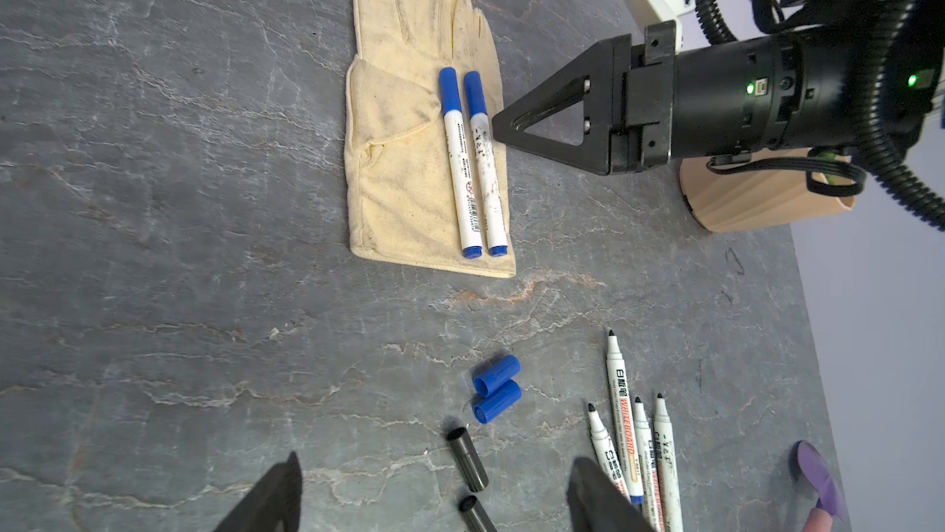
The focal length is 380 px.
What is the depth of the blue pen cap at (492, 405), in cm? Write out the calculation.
Real size ≈ 3.7 cm
Opposite edges: (476, 418), (519, 386)
Apparent size = √((519 − 476)² + (418 − 386)²) = 54 px
Depth = focal length × real size ÷ apparent size = 380 × 3.7 ÷ 54 = 26.0 cm
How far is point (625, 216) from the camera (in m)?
0.40
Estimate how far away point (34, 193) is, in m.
0.17
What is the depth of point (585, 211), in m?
0.37
